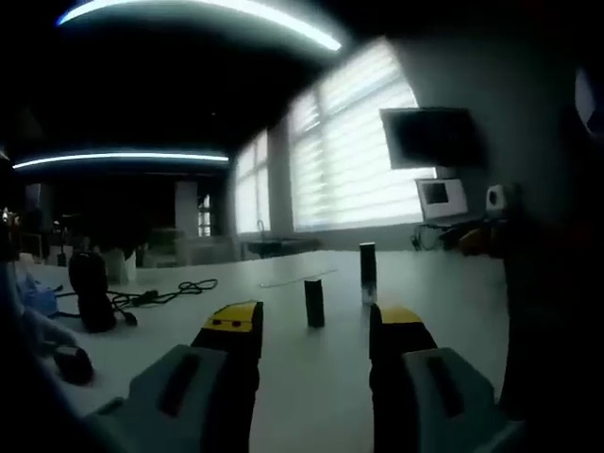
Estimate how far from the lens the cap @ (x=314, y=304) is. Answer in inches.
11.7 inches
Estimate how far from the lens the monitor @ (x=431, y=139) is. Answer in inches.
34.7 inches
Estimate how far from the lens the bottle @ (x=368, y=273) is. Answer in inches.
14.2 inches
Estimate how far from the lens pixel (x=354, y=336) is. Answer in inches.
10.1 inches
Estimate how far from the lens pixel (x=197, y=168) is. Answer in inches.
153.4 inches
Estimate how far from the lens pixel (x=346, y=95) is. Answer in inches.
67.6 inches
